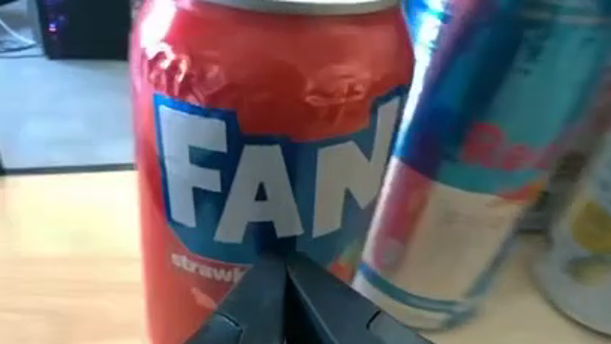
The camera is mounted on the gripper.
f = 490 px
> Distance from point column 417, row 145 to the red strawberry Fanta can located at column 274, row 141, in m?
roughly 0.067 m
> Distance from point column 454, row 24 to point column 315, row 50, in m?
roughly 0.056 m
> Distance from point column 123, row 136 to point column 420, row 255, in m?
roughly 1.972 m
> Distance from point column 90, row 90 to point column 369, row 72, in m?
roughly 2.439 m
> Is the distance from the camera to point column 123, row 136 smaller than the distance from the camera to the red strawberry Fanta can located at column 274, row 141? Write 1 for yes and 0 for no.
0
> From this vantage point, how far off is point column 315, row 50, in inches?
roughly 3.6 in
